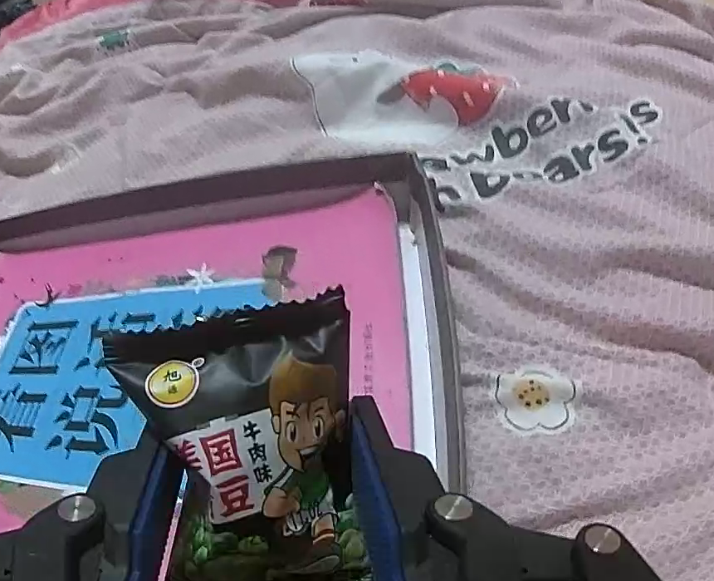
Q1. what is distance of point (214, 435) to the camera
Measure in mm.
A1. around 91 millimetres

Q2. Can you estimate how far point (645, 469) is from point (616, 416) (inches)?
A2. around 1.0 inches

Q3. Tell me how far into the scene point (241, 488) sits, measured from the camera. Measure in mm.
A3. around 93 millimetres

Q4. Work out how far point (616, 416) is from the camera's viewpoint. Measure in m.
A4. around 0.167 metres

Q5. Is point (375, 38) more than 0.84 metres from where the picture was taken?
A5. no

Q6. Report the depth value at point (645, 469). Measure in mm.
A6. around 149 millimetres

